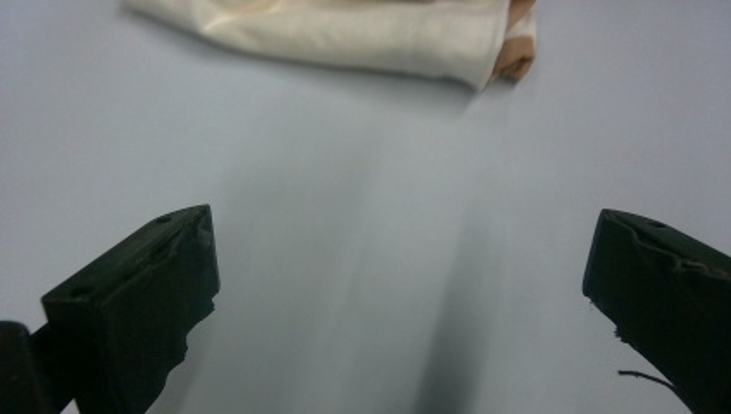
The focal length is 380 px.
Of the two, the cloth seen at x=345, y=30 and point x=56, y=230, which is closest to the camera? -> Point x=56, y=230 is closer to the camera.
